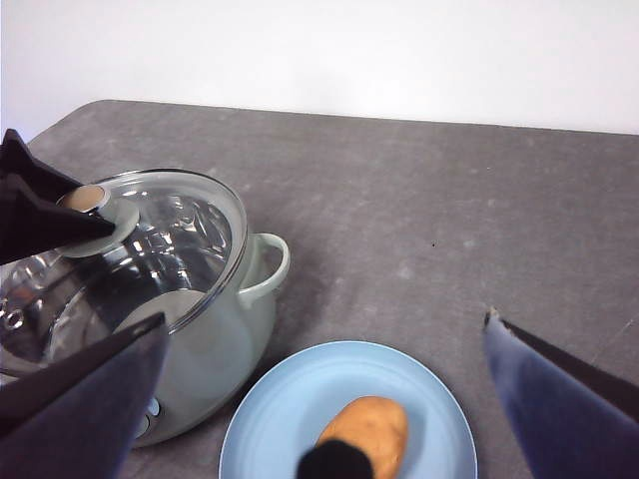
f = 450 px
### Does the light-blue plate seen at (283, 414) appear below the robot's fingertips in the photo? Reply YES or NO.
YES

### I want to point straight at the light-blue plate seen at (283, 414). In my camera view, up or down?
down

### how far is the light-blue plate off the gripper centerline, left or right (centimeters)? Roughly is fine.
left: 4 centimeters

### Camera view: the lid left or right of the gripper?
left

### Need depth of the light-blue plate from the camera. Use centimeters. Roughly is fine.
approximately 40 centimeters

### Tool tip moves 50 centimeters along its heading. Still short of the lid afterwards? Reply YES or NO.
NO

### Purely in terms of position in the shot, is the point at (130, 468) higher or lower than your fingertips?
lower

